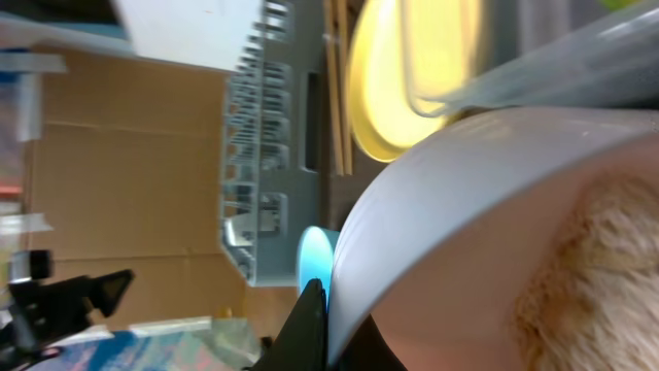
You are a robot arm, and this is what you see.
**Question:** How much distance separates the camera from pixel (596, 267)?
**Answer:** 0.111 m.

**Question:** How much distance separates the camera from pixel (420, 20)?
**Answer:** 0.282 m.

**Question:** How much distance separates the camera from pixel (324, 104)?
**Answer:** 0.484 m.

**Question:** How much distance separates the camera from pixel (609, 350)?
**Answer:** 0.107 m.

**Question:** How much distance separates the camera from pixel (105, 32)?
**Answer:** 0.955 m.

